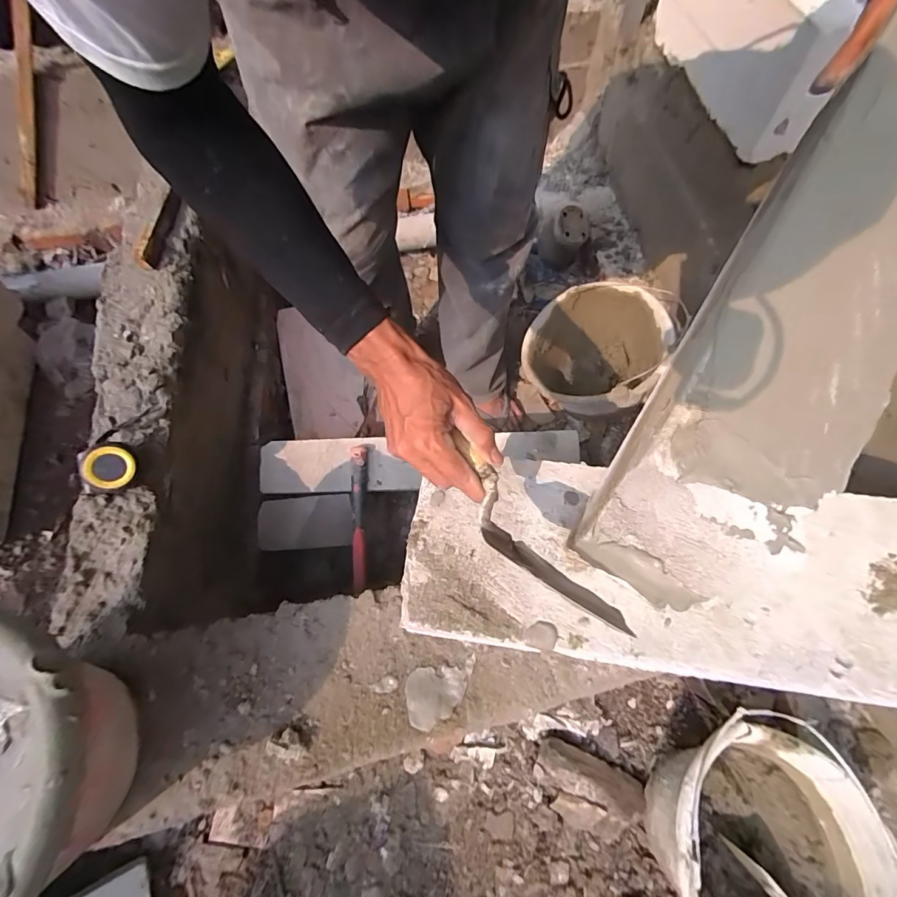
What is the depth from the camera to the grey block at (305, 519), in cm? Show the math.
Opposite edges: (257, 525), (352, 519)
Real span parallel to the image plane ≈ 18.8 cm
Span in pixels = √((352 - 257)² + (525 - 519)²) = 95 px
Focal length ≈ 430 px
Distance from the camera = focal length × real span / span in pixels = 430 × 18.8 / 95 = 85.1 cm
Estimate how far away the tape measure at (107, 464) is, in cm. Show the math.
Opposite edges: (78, 467), (137, 467)
Real span parallel to the image plane ≈ 8.1 cm
Span in pixels = 137 - 78 = 59 px
Distance from the camera = focal length × real span / span in pixels = 430 × 8.1 / 59 = 59.0 cm
